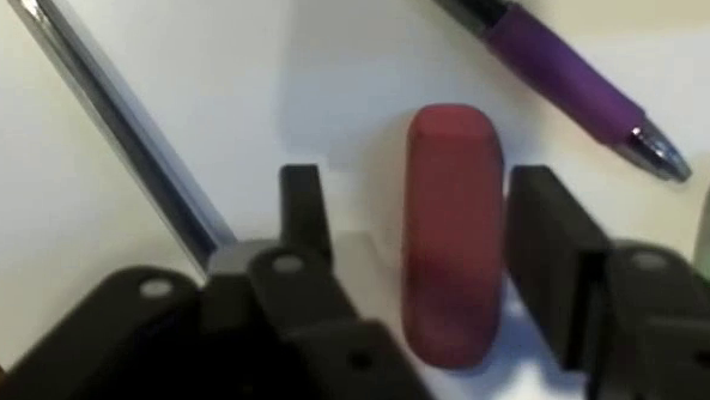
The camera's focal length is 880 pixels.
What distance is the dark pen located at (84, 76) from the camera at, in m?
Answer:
0.202 meters
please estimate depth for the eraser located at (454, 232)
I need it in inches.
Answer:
7.6 inches
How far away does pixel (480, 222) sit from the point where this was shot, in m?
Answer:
0.194 meters
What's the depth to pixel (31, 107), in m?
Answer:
0.203 meters
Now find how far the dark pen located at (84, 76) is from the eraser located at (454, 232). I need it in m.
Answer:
0.093 meters
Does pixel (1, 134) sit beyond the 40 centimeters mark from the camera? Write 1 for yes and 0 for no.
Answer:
0
